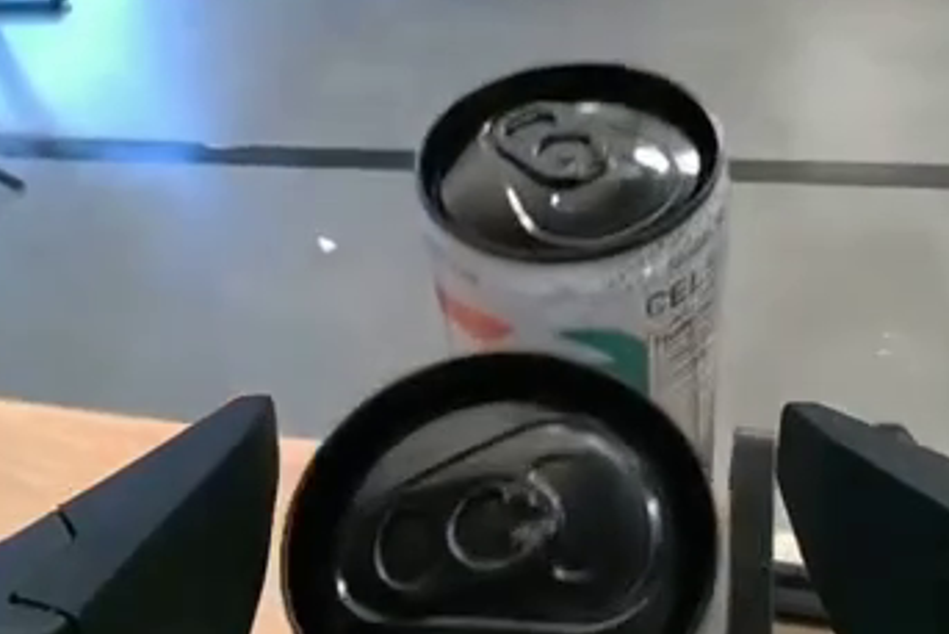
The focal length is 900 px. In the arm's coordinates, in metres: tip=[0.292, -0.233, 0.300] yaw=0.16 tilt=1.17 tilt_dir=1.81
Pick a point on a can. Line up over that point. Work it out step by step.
Can: at (574, 156)
Spot straight below the gripper: (559, 458)
Error right in the picture: about 0.007 m
Error up in the picture: about 0.063 m
Picture right, in the arm's axes = (cos(yaw), sin(yaw)) = (cos(0.16), sin(0.16)) = (0.987, 0.159)
Picture up, in the arm's axes = (-sin(yaw), cos(yaw)) = (-0.159, 0.987)
Move = error right * picture right + error up * picture up = 0.007 * (0.987, 0.159) + 0.063 * (-0.159, 0.987) = (-0.003, 0.063) m
Goal = tip + move = (0.292, -0.233) + (-0.003, 0.063) = (0.289, -0.170) m
Distance to move = sqrt((-0.003)^2 + 0.063^2) = 0.063 m
Lined up to begin with (within 0.02 m)? 0.063 >= 0.02, so no
